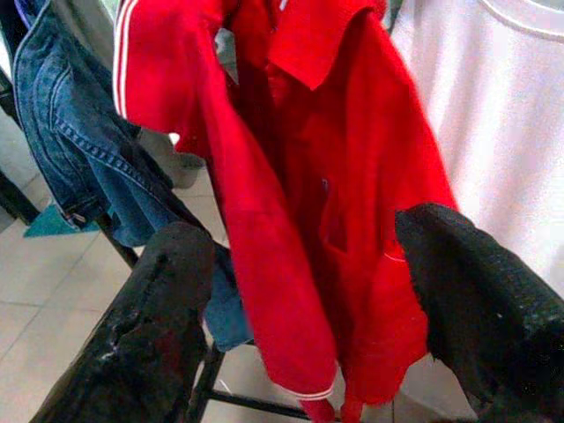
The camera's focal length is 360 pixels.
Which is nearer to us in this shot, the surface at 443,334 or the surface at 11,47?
The surface at 443,334

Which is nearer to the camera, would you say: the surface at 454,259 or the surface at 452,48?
The surface at 454,259

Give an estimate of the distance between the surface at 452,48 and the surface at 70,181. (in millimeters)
439 mm

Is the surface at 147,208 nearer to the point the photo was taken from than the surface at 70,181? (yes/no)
Yes

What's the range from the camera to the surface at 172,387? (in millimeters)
65 mm

